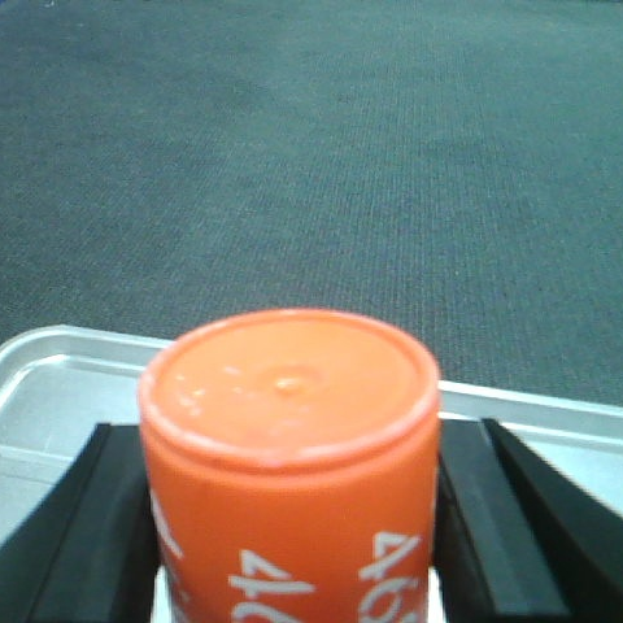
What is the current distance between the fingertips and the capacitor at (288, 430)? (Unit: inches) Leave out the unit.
2
